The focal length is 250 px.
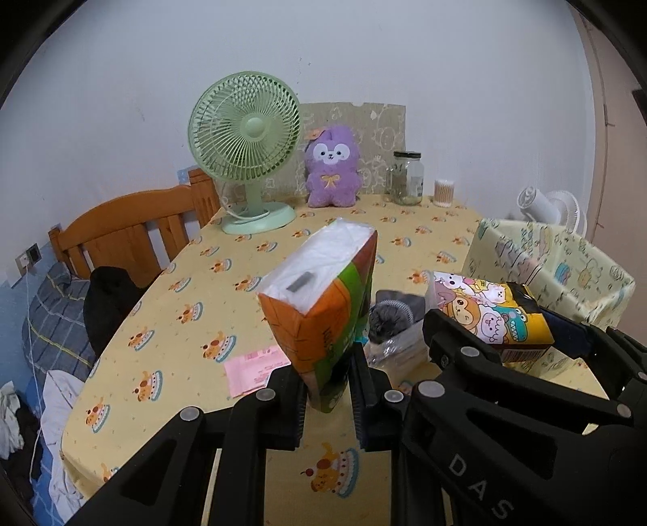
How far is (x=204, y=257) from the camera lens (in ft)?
1.332

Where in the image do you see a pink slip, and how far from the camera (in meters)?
(254, 370), 0.196 meters

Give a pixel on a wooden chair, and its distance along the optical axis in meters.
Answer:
(128, 227), 0.644 meters

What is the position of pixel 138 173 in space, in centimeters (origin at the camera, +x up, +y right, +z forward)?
(35.3, -60.2, 57.4)

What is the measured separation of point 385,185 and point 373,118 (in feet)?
0.664

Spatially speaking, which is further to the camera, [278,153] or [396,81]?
[396,81]

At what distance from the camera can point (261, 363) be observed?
20.1 centimetres

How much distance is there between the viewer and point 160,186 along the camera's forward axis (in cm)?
61.2

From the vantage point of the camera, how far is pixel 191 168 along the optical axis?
59.8 centimetres

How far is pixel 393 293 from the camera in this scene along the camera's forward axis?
0.238m

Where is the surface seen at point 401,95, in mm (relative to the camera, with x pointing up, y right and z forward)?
(525, 210, 529)

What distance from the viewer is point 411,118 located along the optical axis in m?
0.567

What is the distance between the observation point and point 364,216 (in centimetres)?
53.0

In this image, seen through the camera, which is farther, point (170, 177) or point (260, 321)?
point (170, 177)

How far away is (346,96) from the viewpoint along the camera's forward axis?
53.3cm

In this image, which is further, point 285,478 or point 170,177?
point 170,177

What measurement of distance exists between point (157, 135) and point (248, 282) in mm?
630

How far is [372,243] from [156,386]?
233 mm

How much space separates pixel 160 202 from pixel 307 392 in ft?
2.589
